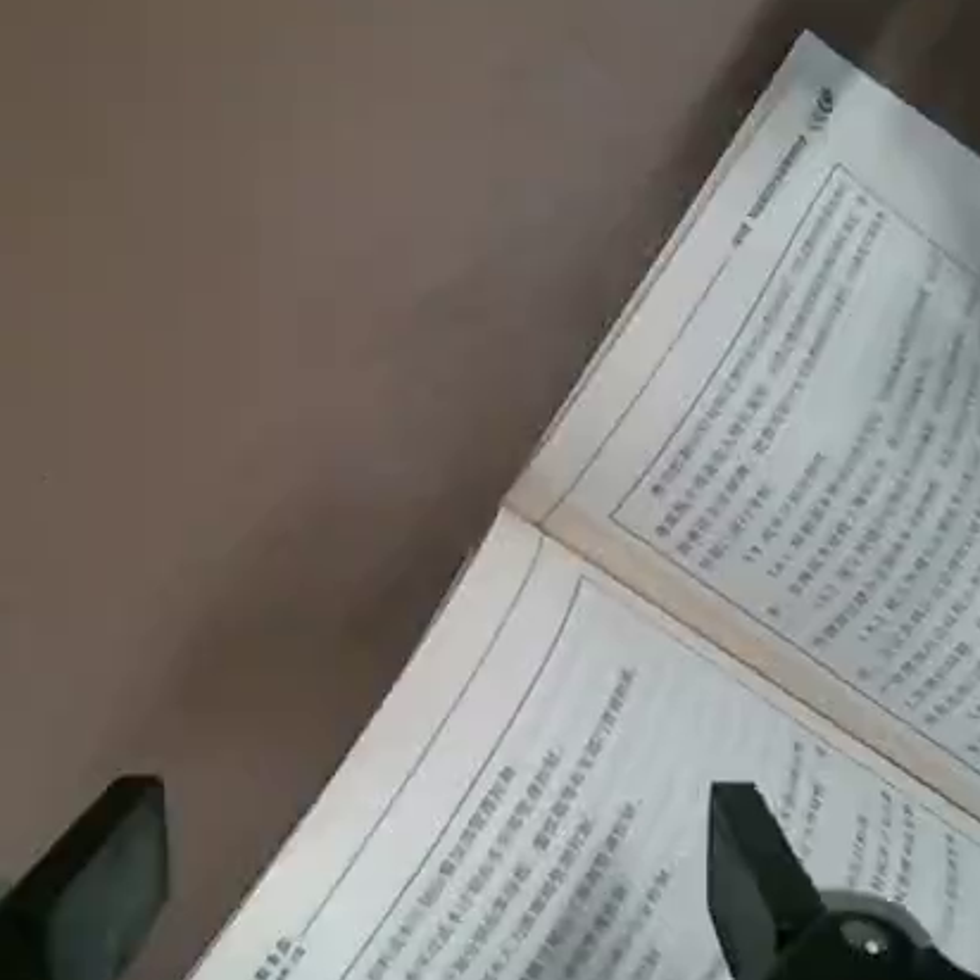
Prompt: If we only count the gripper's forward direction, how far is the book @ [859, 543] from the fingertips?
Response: 7.5 centimetres

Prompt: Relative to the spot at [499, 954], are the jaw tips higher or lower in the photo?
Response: higher

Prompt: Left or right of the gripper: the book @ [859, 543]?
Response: right

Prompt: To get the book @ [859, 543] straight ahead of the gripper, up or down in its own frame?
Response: up

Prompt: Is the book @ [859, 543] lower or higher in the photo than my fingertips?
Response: higher

